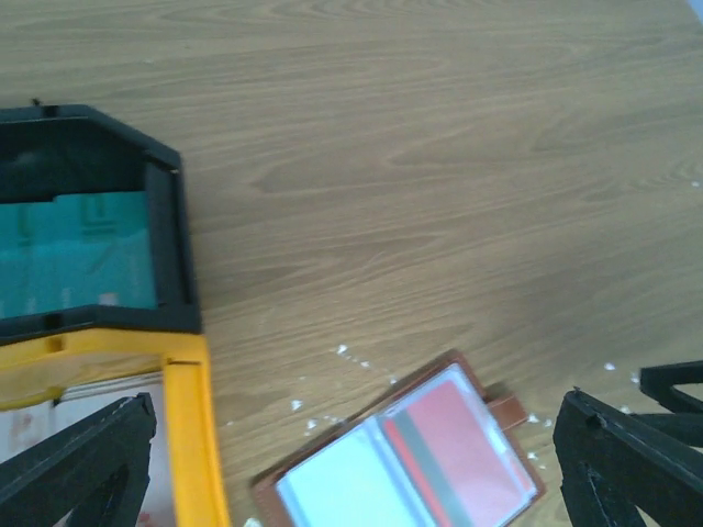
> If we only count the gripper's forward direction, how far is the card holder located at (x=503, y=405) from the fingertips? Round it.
The card holder located at (x=503, y=405) is 15 cm ahead.
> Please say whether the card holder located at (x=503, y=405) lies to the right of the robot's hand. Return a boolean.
True
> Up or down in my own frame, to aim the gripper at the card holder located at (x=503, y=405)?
In the gripper frame, pointing straight at the card holder located at (x=503, y=405) requires the gripper to move down.
